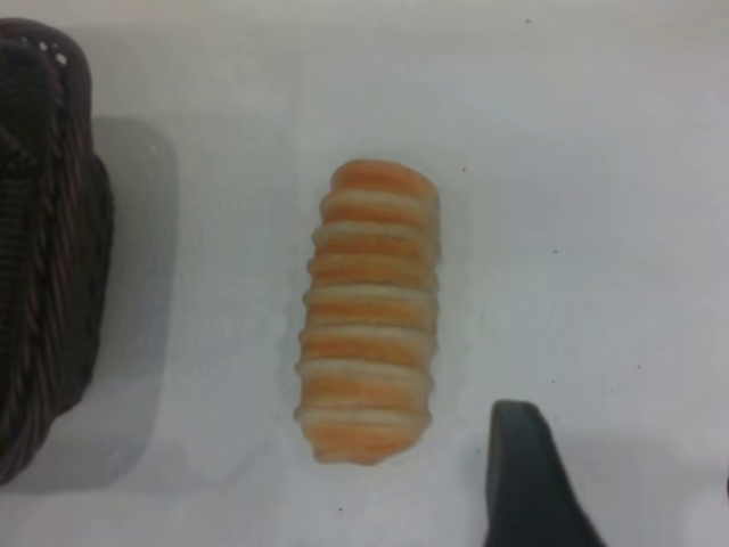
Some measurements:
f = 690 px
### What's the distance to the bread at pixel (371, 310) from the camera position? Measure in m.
0.308

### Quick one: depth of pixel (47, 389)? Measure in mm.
268

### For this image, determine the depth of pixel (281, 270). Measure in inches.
14.2

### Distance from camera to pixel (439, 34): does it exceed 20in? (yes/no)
no

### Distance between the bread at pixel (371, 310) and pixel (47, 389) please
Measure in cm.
13.4

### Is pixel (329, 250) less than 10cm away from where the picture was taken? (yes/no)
no

